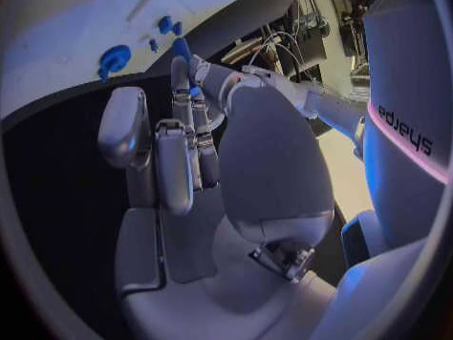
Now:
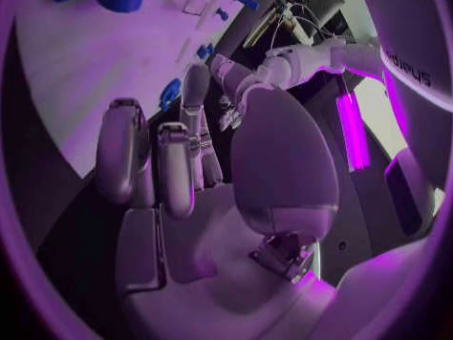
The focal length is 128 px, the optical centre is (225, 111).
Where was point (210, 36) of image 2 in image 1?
[180, 11]
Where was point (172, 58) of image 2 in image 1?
[122, 10]
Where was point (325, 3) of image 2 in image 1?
[309, 51]
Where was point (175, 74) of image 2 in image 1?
[124, 37]
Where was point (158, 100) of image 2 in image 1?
[96, 65]
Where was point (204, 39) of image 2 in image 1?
[172, 10]
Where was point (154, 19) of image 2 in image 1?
out of view
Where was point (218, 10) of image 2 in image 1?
out of view
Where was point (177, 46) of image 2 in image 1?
out of view
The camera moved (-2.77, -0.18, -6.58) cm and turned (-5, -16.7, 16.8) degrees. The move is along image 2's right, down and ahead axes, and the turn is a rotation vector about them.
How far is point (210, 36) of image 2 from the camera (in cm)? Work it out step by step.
In image 1: (180, 11)
Lens distortion: too large to triangulate
Depth by eye ≈ 26.9 cm
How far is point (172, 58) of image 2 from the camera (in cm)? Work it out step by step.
In image 1: (122, 10)
Lens distortion: too large to triangulate
Depth by eye ≈ 20.5 cm
